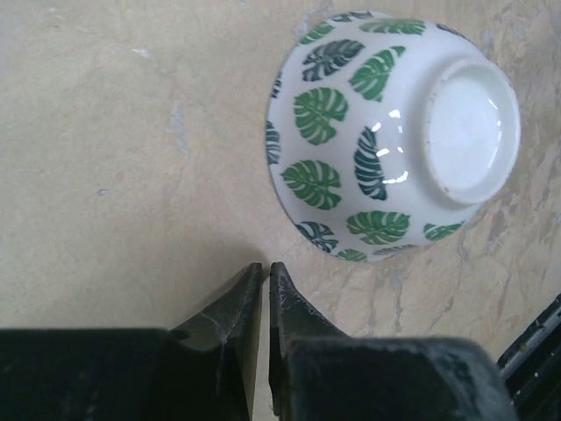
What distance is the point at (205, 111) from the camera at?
roughly 13.6 centimetres
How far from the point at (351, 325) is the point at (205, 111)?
roughly 12.9 centimetres
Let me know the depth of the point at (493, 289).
roughly 23.3 centimetres
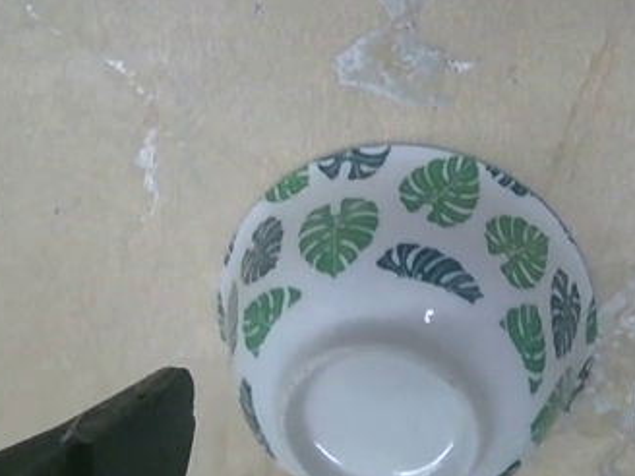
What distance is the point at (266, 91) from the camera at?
roughly 22.6 centimetres
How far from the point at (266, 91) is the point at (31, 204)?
roughly 8.8 centimetres
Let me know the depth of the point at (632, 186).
roughly 21.0 centimetres
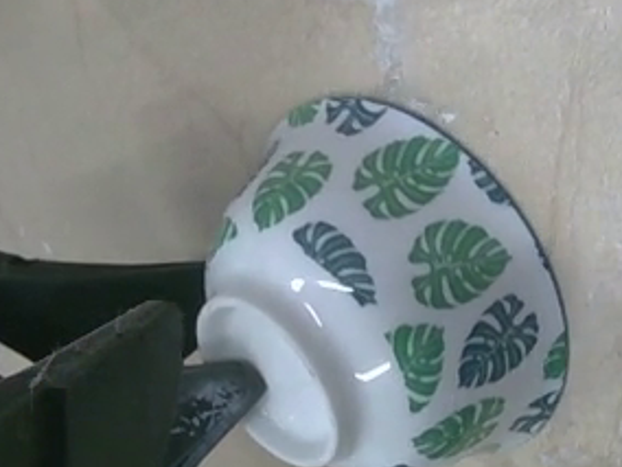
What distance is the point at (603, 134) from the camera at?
roughly 18.8 centimetres
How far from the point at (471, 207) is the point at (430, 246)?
roughly 1.5 centimetres
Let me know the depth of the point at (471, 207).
roughly 21.5 centimetres
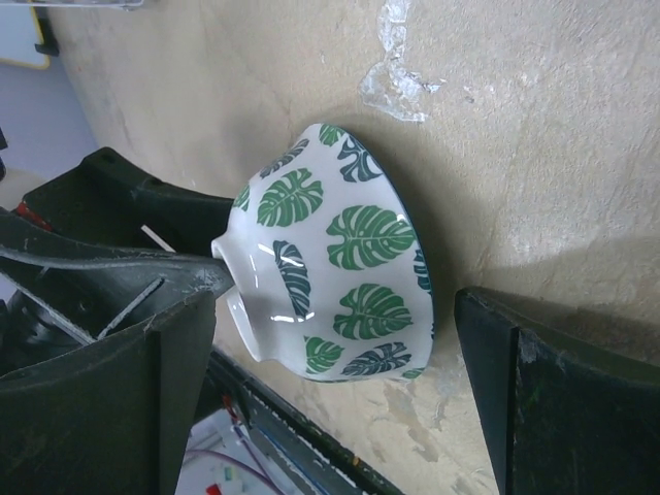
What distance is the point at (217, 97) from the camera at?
roughly 25.7 centimetres
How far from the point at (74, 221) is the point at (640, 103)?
roughly 25.2 centimetres
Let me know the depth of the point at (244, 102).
roughly 23.1 centimetres
